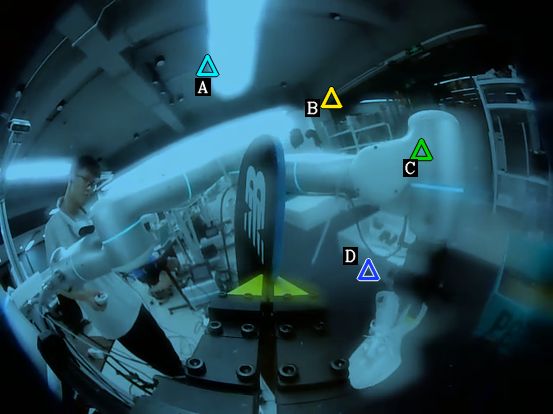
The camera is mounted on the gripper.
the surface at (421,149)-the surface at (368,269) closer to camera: The surface at (421,149)
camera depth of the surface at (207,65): 2.27m
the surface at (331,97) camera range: 4.14m
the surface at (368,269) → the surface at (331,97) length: 4.98m
